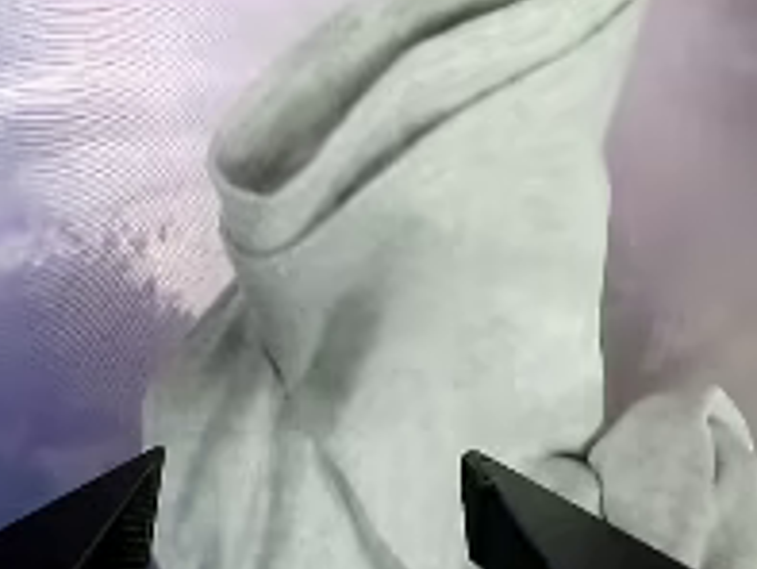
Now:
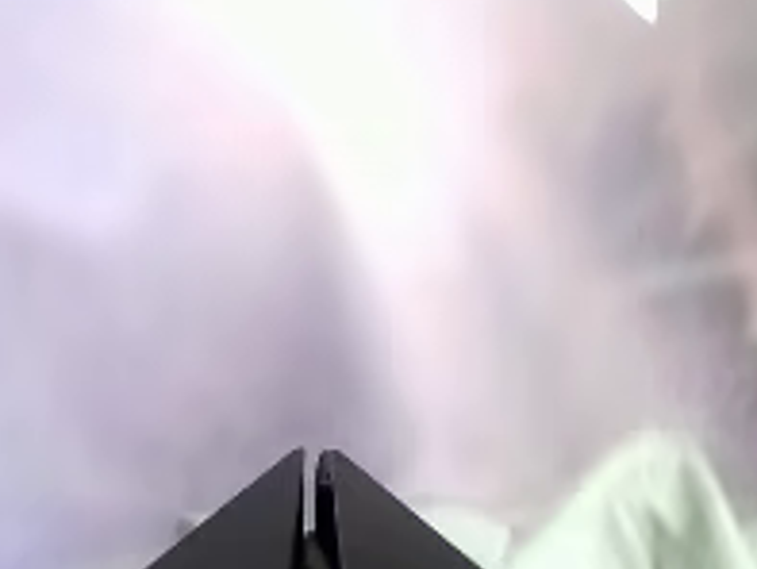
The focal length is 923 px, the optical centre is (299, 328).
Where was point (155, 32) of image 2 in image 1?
out of view
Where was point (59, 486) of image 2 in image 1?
out of view
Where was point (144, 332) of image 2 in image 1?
out of view
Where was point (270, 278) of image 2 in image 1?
out of view
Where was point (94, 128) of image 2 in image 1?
out of view
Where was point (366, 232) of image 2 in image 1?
out of view
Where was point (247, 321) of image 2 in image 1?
out of view
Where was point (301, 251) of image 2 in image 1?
out of view
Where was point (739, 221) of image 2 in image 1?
out of view
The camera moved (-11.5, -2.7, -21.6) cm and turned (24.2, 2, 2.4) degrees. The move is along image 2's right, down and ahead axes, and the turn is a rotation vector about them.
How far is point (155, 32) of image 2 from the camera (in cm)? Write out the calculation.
In image 1: out of view, so can't triangulate
Depth ≈ 35.1 cm
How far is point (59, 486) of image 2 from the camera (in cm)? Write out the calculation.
In image 1: out of view, so can't triangulate
Depth ≈ 33.7 cm
